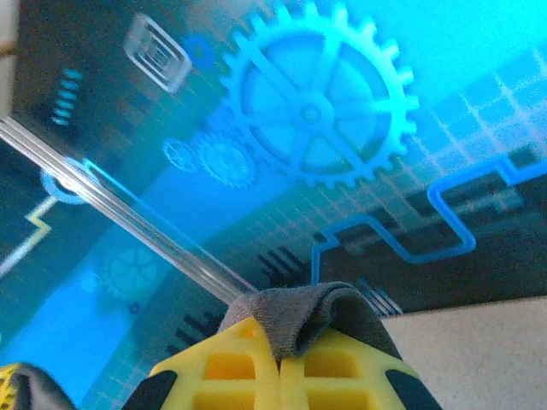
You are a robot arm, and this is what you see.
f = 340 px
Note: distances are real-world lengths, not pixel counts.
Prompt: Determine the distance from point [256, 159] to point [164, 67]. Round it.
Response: 21 cm.

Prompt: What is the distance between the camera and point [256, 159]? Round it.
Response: 59 cm.

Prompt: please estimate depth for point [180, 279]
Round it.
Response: 93 cm.

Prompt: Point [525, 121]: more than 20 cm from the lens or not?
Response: Yep.

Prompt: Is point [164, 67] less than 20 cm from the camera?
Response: Nope.

